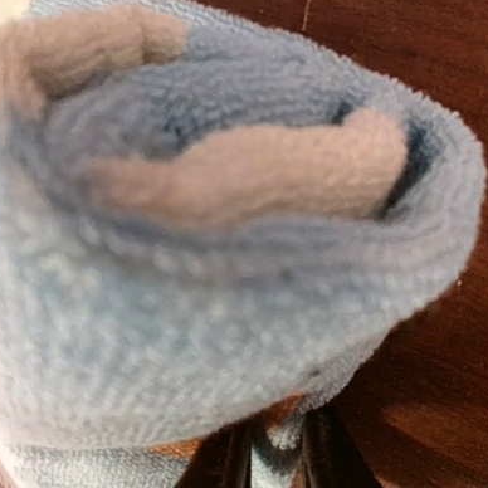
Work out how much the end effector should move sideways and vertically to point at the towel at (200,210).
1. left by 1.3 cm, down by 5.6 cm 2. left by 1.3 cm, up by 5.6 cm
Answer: 2
